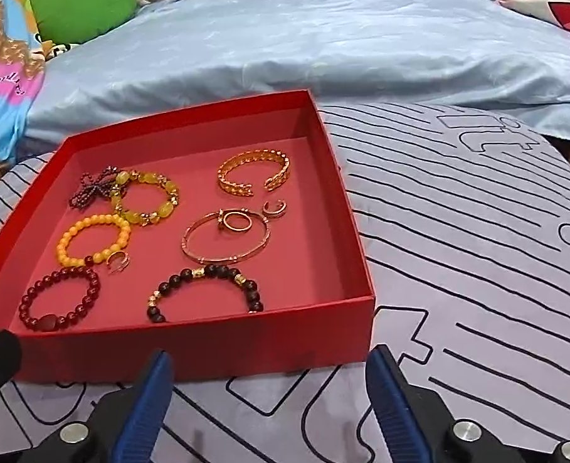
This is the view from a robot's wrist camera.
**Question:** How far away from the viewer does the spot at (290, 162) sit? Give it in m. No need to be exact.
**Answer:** 0.33

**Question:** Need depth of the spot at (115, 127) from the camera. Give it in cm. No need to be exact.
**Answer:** 33

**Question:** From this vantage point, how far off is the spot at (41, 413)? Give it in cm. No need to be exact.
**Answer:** 17

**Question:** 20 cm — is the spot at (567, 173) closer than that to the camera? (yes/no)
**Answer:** no

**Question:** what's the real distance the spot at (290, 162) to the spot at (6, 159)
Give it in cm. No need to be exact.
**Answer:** 44

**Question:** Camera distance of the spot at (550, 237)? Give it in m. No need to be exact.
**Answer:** 0.23

